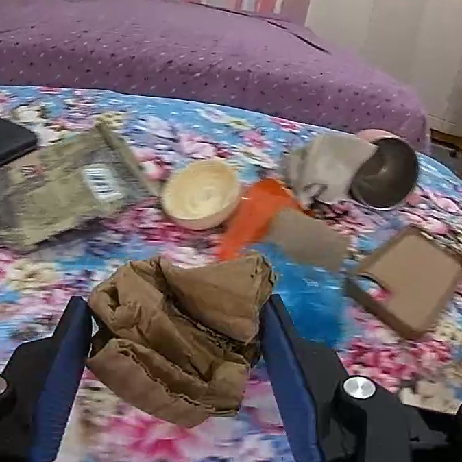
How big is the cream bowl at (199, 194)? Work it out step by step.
Real span ≈ 6.4 cm
Edges: (177, 224), (228, 163)
Span in pixels = √((228 - 177)² + (224 - 163)²) = 80 px
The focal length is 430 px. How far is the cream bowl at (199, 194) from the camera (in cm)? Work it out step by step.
Distance = focal length · real span / span in pixels = 430 · 6.4 / 80 = 34.4 cm
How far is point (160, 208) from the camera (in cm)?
34.3
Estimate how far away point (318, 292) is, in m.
0.186
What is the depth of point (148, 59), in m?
1.011
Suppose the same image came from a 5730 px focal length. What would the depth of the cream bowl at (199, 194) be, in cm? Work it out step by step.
Distance = focal length · real span / span in pixels = 5730 · 6.4 / 80 = 458.4 cm
